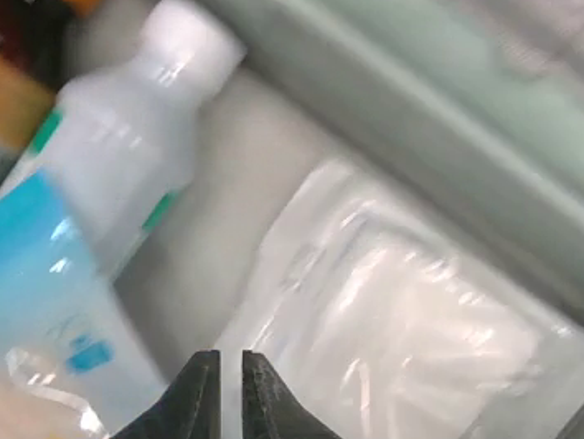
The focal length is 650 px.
**Question:** distance camera the spot at pixel (451, 235)
In m, please.
**Answer:** Close to 0.214 metres.

**Question:** So how far is the spot at pixel (451, 235) from the spot at pixel (205, 81) (m)?
**Answer:** Roughly 0.091 metres.

**Question:** What's the distance from my viewpoint to the spot at pixel (358, 28) (m)?
**Answer:** Approximately 0.146 metres.

**Question:** Find the distance between the spot at pixel (9, 142) and the camera. In m, please.
**Answer:** Approximately 0.186 metres.

**Question:** Could you figure out which of the spot at pixel (108, 429) and the spot at pixel (345, 129) is farther away?
**Answer:** the spot at pixel (345, 129)

**Question:** What's the camera depth reading for the spot at pixel (205, 81) (m)?
**Answer:** 0.186 metres.

